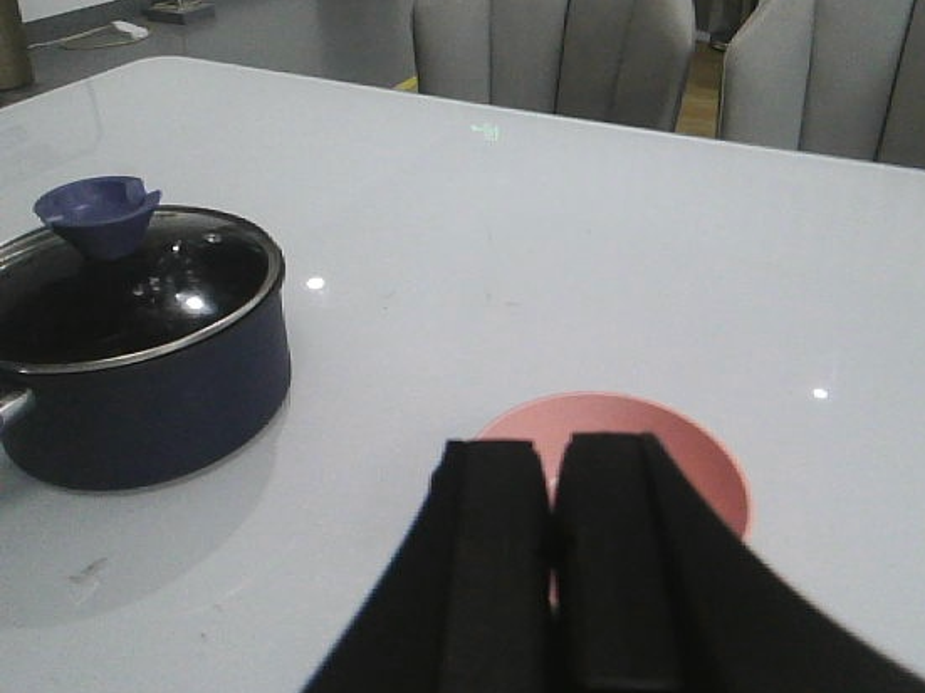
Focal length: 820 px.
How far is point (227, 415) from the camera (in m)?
0.443
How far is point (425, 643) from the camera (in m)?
0.073
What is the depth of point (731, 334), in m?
0.580
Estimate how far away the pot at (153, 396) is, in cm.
43.6
